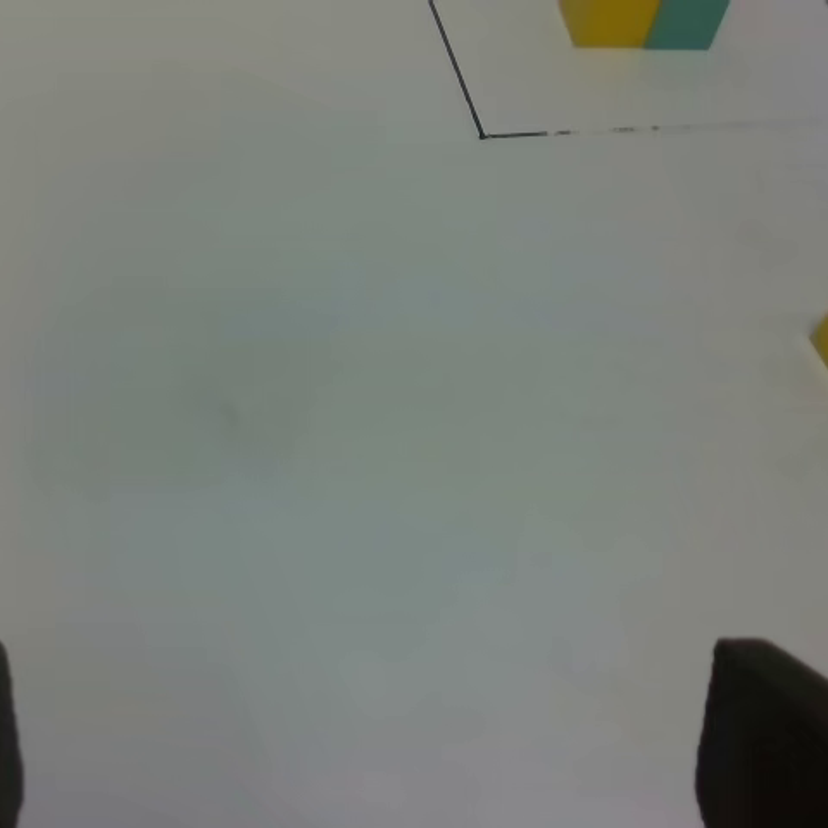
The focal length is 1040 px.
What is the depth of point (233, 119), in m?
0.499
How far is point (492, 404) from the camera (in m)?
0.423
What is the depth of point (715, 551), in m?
0.396
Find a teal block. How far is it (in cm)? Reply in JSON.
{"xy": [697, 26], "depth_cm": 55.1}
